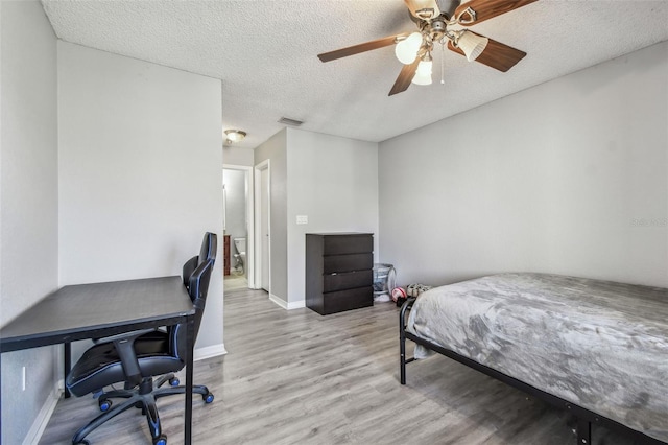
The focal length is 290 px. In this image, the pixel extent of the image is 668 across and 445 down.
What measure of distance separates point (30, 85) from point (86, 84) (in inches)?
23.5

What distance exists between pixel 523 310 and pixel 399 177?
3.04m

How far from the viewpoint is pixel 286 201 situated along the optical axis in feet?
13.2

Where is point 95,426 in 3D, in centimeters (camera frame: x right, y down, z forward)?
(-129, 111, 155)

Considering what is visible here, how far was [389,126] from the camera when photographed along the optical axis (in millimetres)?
4031

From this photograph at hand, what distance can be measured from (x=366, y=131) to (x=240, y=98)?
1.88 metres

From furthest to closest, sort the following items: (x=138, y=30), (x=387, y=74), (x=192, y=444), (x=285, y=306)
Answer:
(x=285, y=306), (x=387, y=74), (x=138, y=30), (x=192, y=444)

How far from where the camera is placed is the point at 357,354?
2629 mm

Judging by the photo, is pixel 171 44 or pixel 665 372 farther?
pixel 171 44

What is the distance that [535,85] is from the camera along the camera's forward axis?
280 centimetres

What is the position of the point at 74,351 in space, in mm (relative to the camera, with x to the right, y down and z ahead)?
(-1937, 963, 2139)

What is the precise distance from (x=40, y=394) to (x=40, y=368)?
151mm

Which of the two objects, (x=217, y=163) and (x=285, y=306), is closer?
(x=217, y=163)

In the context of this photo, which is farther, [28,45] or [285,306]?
[285,306]

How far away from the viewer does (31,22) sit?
1653 millimetres

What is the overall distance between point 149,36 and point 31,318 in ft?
6.26

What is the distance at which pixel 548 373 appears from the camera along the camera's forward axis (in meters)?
1.45

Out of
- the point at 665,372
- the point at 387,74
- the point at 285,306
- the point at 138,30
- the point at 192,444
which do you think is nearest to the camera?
the point at 665,372

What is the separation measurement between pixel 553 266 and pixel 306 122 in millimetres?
3211

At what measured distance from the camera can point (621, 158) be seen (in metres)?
2.31

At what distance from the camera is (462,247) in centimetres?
352

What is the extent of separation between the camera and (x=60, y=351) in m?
2.08

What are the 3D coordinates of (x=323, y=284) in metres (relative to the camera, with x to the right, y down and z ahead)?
(-0.14, 0.80, 3.70)
